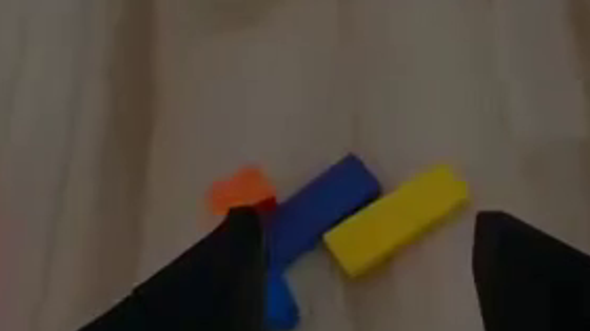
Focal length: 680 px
Question: If someone who confuses left with right were asked to point at the object on the left here, which would they point at, the small orange block at (241, 190) or the yellow bar at (397, 222)?
1. the yellow bar
2. the small orange block
Answer: 1

Question: An arrow drawn on the photo from the small orange block at (241, 190) to the yellow bar at (397, 222) points which way horizontally, left or right?
1. right
2. left
Answer: 1

